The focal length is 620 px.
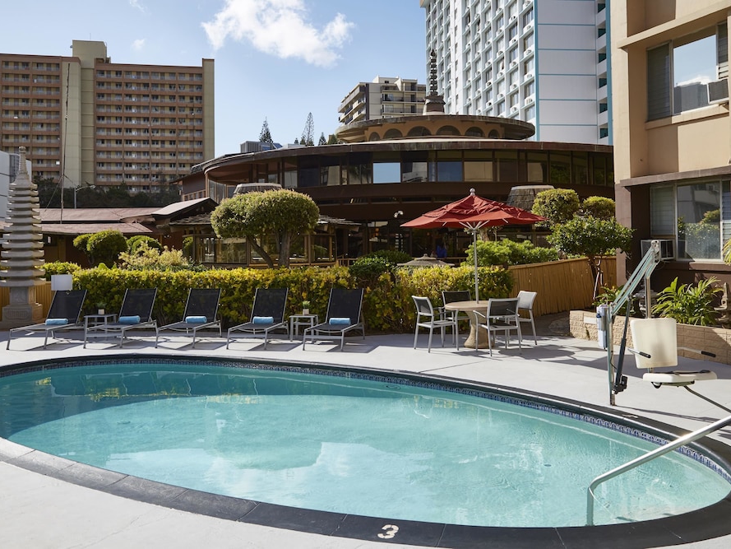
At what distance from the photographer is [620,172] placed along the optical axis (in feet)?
41.1

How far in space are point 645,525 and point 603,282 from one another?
13.9 metres

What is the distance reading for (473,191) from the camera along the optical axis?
1163cm

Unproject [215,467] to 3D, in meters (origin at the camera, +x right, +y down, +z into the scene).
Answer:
(-1.36, 1.75, 5.64)

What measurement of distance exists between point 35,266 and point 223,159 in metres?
22.0

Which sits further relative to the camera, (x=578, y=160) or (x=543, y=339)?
(x=578, y=160)

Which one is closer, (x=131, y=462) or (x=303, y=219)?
(x=131, y=462)

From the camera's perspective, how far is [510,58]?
58.4 metres

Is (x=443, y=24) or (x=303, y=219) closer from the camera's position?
(x=303, y=219)

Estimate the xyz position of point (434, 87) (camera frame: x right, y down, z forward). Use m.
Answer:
(4.52, -12.20, 40.53)

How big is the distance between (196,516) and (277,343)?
25.5 feet

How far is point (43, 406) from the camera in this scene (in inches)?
316

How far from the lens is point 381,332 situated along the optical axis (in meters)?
12.7

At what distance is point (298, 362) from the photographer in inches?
374

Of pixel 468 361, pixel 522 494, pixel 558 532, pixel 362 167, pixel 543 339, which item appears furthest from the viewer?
pixel 362 167

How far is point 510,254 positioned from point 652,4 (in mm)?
5815

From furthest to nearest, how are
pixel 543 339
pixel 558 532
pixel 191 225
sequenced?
1. pixel 191 225
2. pixel 543 339
3. pixel 558 532

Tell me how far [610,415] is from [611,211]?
60.7ft

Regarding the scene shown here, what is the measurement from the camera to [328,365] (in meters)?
9.21

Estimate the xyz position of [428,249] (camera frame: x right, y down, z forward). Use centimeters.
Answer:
(333, -130, 3260)

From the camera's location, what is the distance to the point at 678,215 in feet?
38.4

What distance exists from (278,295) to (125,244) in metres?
19.5

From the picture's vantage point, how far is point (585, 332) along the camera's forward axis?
11315mm
